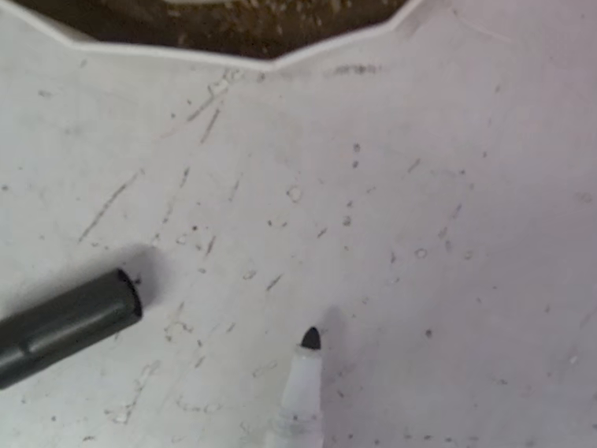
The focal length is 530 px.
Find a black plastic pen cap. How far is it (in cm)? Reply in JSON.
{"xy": [85, 315], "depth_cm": 11.8}
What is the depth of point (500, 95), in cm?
13.3
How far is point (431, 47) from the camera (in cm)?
13.1
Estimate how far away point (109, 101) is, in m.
0.126
